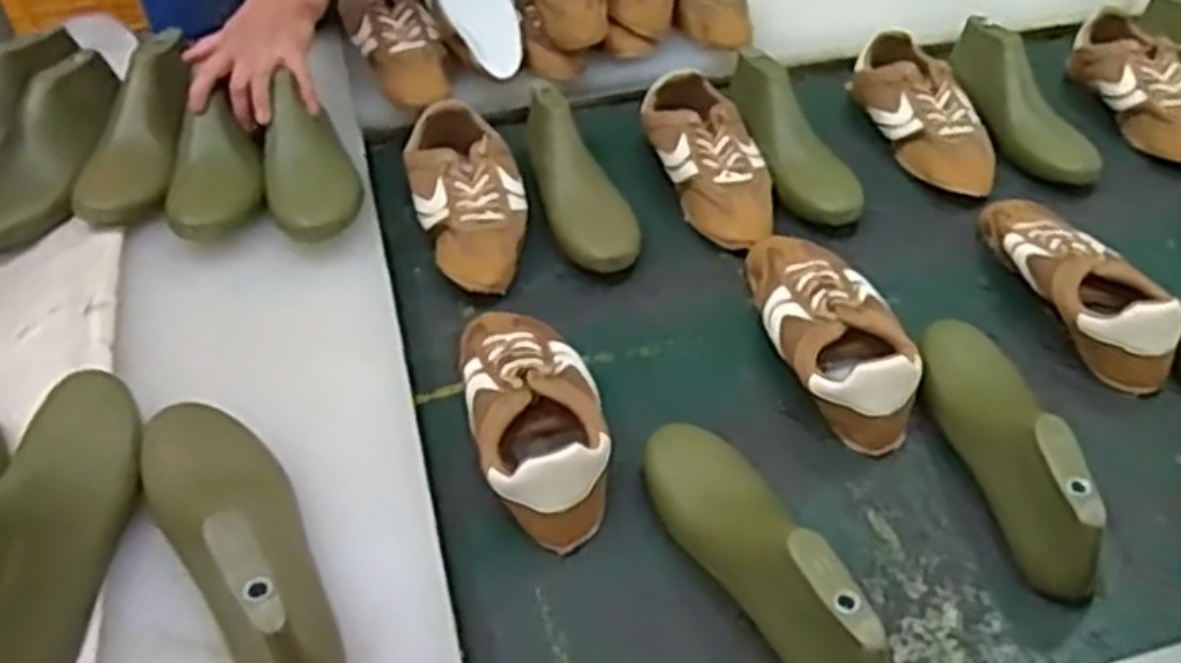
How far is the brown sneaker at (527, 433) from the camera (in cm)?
84.1
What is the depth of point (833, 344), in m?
0.878
